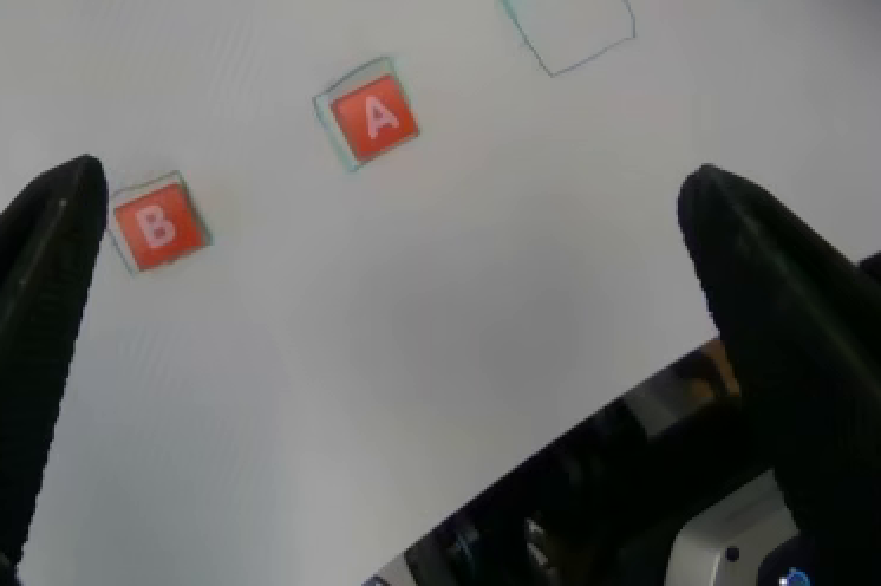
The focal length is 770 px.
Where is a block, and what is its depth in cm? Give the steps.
Position in the image: (157, 228)
Opposite edges: (116, 240), (191, 206)
Size in pixels = sqrt((191 - 116)**2 + (240 - 206)**2) = 82 px
Actual size ~ 3.5 cm
Distance = focal length * actual size / size in pixels = 770 * 3.5 / 82 = 32.9 cm
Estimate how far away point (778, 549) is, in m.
0.388
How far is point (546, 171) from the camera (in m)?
0.379
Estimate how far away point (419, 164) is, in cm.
36.7
